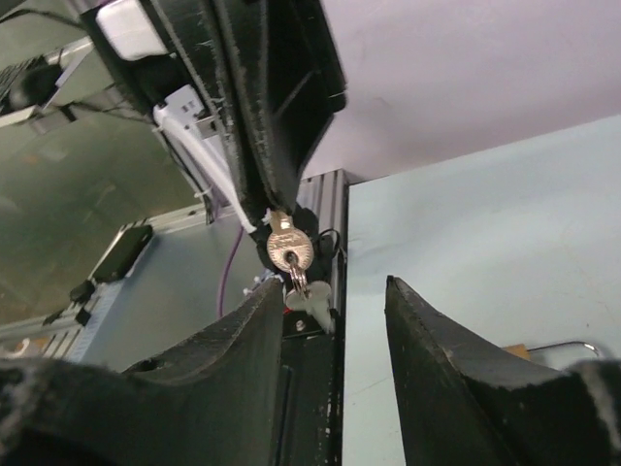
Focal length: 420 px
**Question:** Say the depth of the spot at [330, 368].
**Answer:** The distance from the camera to the spot at [330, 368] is 20.7 inches.

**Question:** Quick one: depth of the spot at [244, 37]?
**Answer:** The camera is separated from the spot at [244, 37] by 5.9 inches.

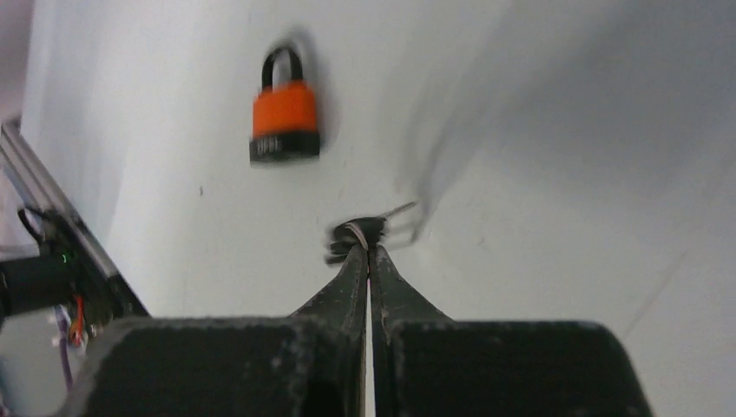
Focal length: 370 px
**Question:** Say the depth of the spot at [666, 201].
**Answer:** The distance from the camera to the spot at [666, 201] is 5.5 inches.

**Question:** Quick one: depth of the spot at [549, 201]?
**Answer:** The camera is separated from the spot at [549, 201] by 6.4 inches.

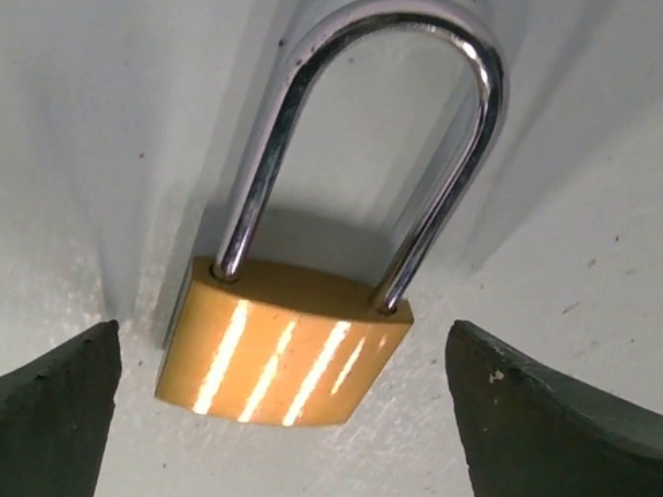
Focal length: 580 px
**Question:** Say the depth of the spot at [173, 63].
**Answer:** The distance from the camera to the spot at [173, 63] is 4.2 inches.

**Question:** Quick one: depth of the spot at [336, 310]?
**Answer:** The camera is separated from the spot at [336, 310] by 5.4 inches.

